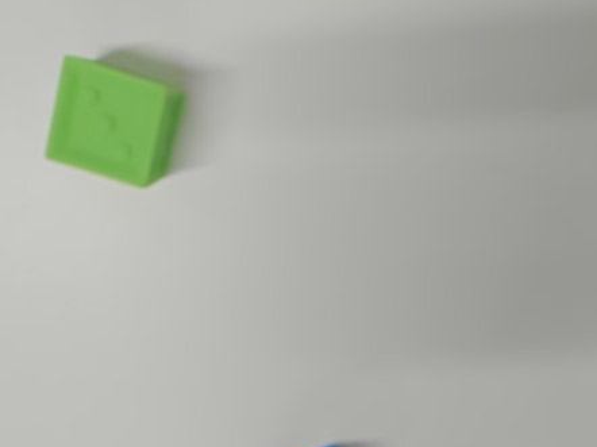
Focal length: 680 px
the green cube located at [112, 120] measured width ... 67 millimetres
the green cube located at [112, 120] distance from viewpoint ... 357 millimetres
distance from the white table located at [455, 255] to the green cube located at [112, 120] ... 218 millimetres
the white table located at [455, 255] distance to camera ... 428 millimetres
